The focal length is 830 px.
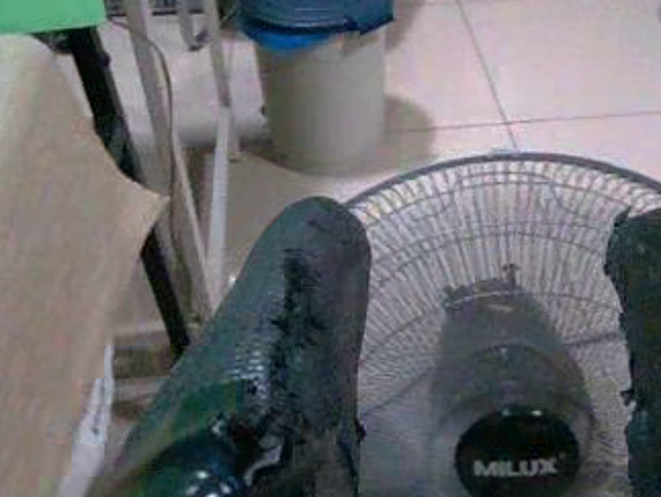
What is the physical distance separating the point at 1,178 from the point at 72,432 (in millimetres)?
115

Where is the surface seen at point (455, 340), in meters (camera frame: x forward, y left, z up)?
(0.648, -0.097, -0.071)

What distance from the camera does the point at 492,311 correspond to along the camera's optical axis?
0.65 metres

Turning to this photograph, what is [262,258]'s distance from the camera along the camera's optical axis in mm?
85

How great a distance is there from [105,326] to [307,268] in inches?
13.93

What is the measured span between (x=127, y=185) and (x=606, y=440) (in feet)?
1.28

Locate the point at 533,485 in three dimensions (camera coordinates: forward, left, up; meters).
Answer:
(0.607, -0.147, -0.172)

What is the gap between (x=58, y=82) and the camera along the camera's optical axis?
0.40 metres

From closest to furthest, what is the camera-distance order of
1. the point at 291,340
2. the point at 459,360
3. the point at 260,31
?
the point at 291,340 → the point at 459,360 → the point at 260,31

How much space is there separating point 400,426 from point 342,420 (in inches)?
23.47

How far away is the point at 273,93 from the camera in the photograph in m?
1.31

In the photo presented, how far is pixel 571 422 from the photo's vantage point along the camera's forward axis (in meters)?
0.60

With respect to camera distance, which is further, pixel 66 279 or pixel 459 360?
pixel 459 360

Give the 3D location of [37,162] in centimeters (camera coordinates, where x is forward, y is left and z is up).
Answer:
(37.2, 12.4, 3.7)

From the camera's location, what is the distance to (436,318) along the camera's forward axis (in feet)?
2.15

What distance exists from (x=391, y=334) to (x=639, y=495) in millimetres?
563

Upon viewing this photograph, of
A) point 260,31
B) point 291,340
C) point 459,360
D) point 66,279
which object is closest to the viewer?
point 291,340

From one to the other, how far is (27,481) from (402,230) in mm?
331

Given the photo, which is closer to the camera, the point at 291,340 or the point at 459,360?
the point at 291,340

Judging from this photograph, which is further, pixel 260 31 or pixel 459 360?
pixel 260 31

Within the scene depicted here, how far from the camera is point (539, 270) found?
2.102ft

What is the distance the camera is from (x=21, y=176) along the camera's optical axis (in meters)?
0.36

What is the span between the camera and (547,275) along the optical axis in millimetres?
640
